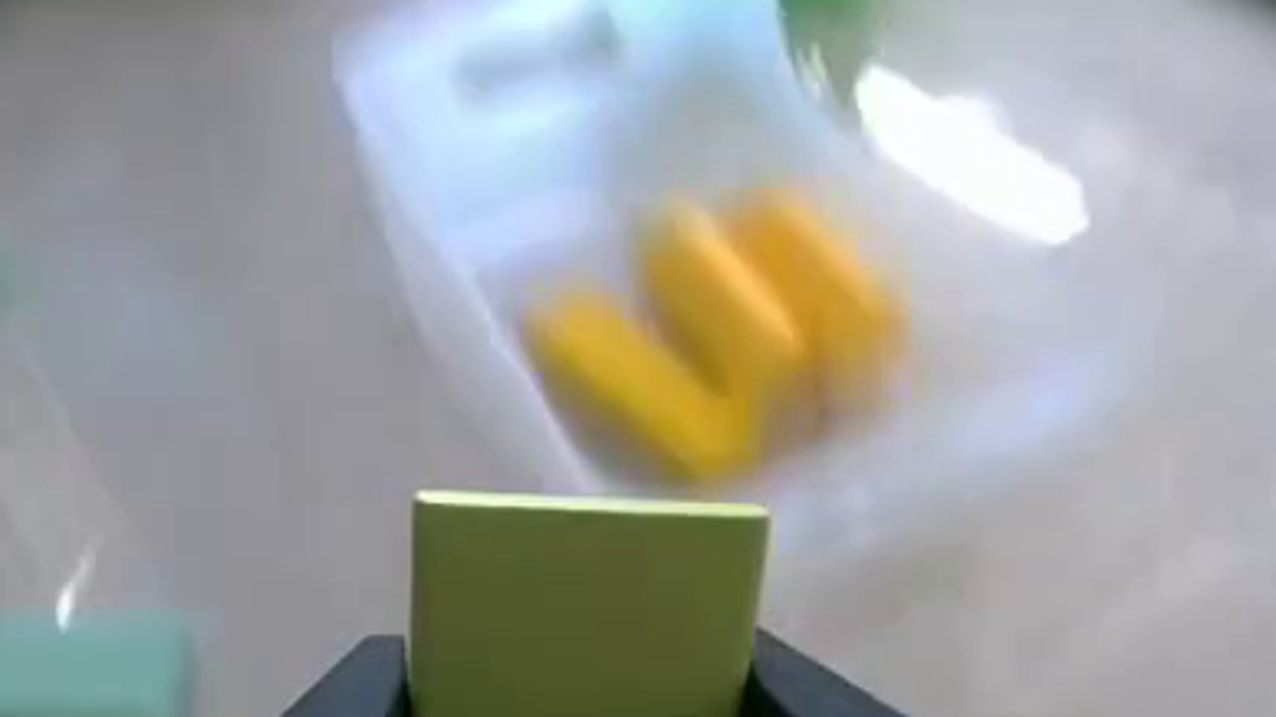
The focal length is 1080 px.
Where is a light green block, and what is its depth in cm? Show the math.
Location: (580, 596)
Opposite edges: (411, 681), (739, 694)
Apparent size = √((739 − 411)² + (694 − 681)²) = 328 px
Real size ≈ 2.9 cm
Distance from the camera = focal length × real size / apparent size = 1080 × 2.9 / 328 = 9.5 cm
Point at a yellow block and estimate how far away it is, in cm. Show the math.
Location: (610, 366)
Opposite edges: (608, 424), (670, 355)
Apparent size = √((670 − 608)² + (424 − 355)²) = 93 px
Real size ≈ 2.7 cm
Distance from the camera = focal length × real size / apparent size = 1080 × 2.7 / 93 = 31.4 cm
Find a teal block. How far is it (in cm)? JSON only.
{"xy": [47, 679], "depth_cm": 27.6}
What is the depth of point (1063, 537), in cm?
28.9
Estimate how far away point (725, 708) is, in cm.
9.4
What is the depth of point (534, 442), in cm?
32.4
